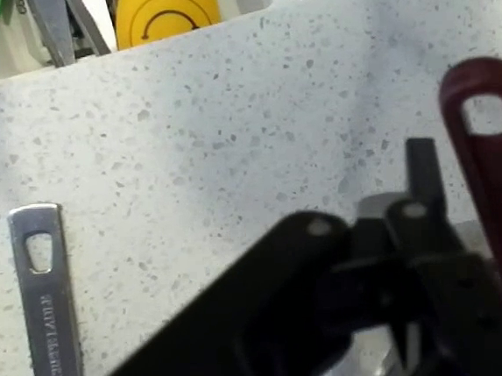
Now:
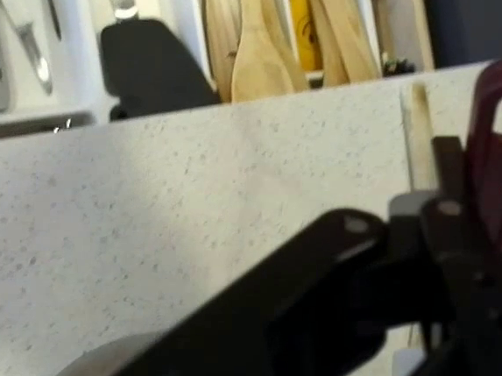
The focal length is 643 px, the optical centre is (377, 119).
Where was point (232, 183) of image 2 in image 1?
out of view
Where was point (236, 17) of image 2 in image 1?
out of view
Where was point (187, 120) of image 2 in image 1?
out of view
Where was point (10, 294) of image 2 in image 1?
[365, 187]
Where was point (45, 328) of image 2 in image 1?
hidden
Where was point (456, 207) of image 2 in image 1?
on the gripper
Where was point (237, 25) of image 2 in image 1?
out of view
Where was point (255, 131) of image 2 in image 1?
out of view
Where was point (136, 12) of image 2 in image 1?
out of view
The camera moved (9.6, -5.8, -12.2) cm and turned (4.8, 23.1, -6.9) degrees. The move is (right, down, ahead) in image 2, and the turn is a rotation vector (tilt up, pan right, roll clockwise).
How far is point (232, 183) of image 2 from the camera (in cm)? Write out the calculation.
Match in image 1: out of view, so can't triangulate
Estimated depth ≈ 47.7 cm
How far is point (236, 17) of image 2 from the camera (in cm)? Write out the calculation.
Match in image 1: out of view, so can't triangulate
Estimated depth ≈ 60.5 cm
